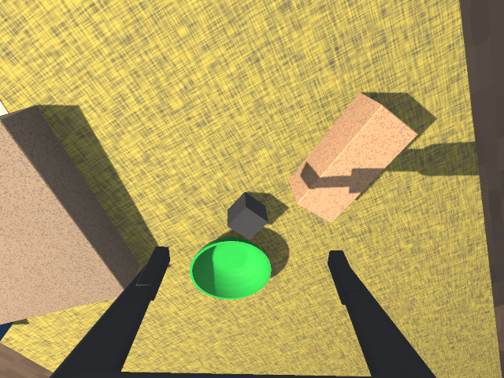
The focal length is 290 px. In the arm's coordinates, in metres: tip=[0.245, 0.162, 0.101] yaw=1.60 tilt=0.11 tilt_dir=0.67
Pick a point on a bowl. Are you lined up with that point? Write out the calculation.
Bowl: pixel (230, 268)
Where the gripper would land: (242, 158)
Offset right in the image ~ -0.014 m
Offset up in the image ~ -0.152 m
Image right, in the arm's axes = (cos(yaw), sin(yaw)) = (cos(1.60), sin(1.60)) = (-0.029, 1.000)
Image up, in the arm's axes = (-sin(yaw), cos(yaw)) = (-1.000, -0.029)
Move = offset right * image right + offset up * image up = -0.014 * (-0.029, 1.000) + (-0.152) * (-1.000, -0.029) = (0.152, -0.010) m
Goal = tip + move = (0.245, 0.162) + (0.152, -0.010) = (0.397, 0.152) m
Distance to move = sqrt(0.152**2 + (-0.010)**2) = 0.152 m
Lined up (within 0.02 m)? 0.152 >= 0.02, so no
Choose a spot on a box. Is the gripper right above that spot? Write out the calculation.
Box: pixel (349, 157)
Where the gripper would land: (242, 158)
Offset right in the image ~ 0.091 m
Offset up in the image ~ 0.022 m
Image right, in the arm's axes = (cos(yaw), sin(yaw)) = (cos(1.60), sin(1.60)) = (-0.029, 1.000)
Image up, in the arm's axes = (-sin(yaw), cos(yaw)) = (-1.000, -0.029)
Move = offset right * image right + offset up * image up = 0.091 * (-0.029, 1.000) + 0.022 * (-1.000, -0.029) = (-0.025, 0.090) m
Goal = tip + move = (0.245, 0.162) + (-0.025, 0.090) = (0.220, 0.252) m
Distance to move = sqrt((-0.025)**2 + 0.090**2) = 0.093 m
Lined up (within 0.02 m)? 0.093 >= 0.02, so no
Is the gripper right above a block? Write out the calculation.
Block: pixel (246, 216)
Where the gripper would land: (242, 158)
Offset right in the image ~ 0.005 m
Offset up in the image ~ -0.050 m
Image right, in the arm's axes = (cos(yaw), sin(yaw)) = (cos(1.60), sin(1.60)) = (-0.029, 1.000)
Image up, in the arm's axes = (-sin(yaw), cos(yaw)) = (-1.000, -0.029)
Move = offset right * image right + offset up * image up = 0.005 * (-0.029, 1.000) + (-0.050) * (-1.000, -0.029) = (0.050, 0.006) m
Goal = tip + move = (0.245, 0.162) + (0.050, 0.006) = (0.295, 0.168) m
Distance to move = sqrt(0.050**2 + 0.006**2) = 0.050 m
Lined up (within 0.02 m)? 0.050 >= 0.02, so no
